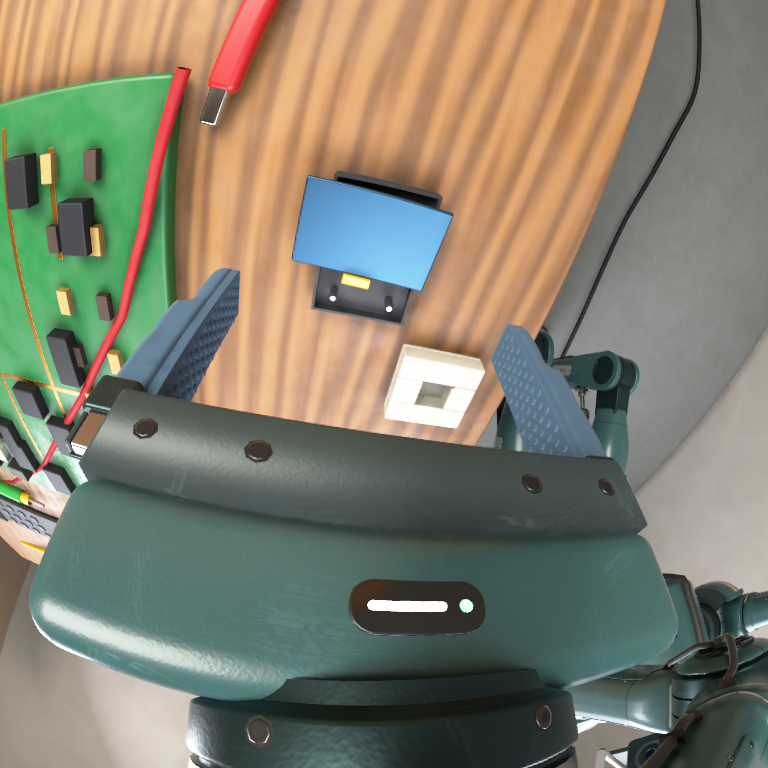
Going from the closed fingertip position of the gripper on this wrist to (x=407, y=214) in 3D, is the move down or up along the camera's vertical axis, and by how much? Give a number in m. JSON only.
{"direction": "up", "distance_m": 0.107}

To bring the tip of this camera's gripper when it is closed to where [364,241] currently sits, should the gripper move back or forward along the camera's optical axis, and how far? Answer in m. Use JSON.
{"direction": "forward", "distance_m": 0.147}

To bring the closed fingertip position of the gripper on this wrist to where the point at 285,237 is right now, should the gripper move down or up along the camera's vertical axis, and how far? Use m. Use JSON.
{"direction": "up", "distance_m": 0.106}

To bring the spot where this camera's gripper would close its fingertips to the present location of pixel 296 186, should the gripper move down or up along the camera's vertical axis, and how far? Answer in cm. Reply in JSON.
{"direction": "up", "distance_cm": 14.2}

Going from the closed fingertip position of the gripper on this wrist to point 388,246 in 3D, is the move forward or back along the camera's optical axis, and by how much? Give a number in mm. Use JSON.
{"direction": "forward", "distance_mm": 151}

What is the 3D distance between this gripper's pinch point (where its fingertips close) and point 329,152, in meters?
0.209

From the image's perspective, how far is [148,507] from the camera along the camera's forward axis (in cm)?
4.5

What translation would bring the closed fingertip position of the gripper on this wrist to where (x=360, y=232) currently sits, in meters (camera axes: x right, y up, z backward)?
(-0.015, 0.096, -0.141)

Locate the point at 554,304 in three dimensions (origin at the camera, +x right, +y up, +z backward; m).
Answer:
(0.584, 0.272, -1.187)

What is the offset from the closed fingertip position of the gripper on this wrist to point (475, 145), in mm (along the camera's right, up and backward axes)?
(81, 173, -118)

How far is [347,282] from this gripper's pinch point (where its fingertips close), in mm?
184

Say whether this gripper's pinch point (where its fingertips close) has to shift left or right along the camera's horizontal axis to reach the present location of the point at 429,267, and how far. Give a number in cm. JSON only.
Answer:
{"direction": "right", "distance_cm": 4.3}

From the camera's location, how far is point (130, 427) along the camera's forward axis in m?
0.055

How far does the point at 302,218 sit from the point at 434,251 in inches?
4.44

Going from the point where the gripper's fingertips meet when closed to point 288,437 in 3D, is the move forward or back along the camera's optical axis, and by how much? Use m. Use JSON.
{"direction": "back", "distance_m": 0.087}

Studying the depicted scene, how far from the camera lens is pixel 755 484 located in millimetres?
1181

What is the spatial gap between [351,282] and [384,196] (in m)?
0.083

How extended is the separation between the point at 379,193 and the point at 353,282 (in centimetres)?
8.3

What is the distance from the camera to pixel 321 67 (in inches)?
8.78

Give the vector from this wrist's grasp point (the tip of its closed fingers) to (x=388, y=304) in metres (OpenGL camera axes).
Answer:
(0.008, 0.045, -0.189)
